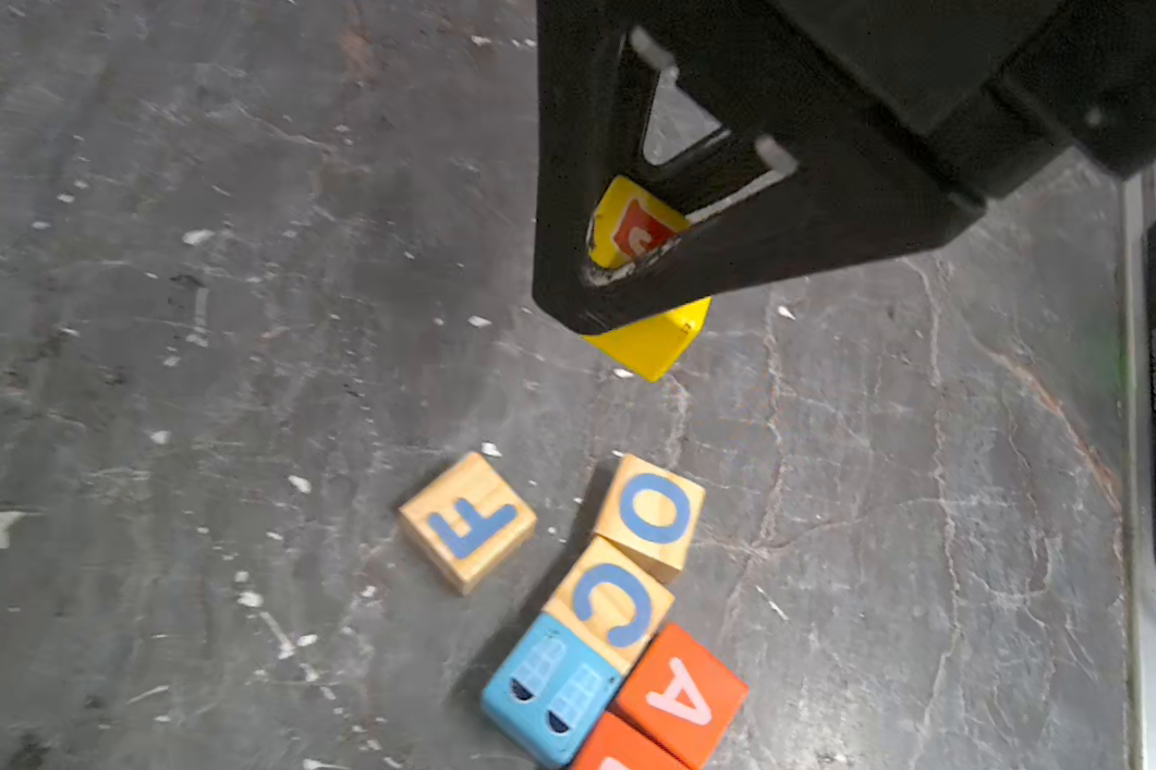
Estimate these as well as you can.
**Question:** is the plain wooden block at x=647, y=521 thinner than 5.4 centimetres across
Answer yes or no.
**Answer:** Yes

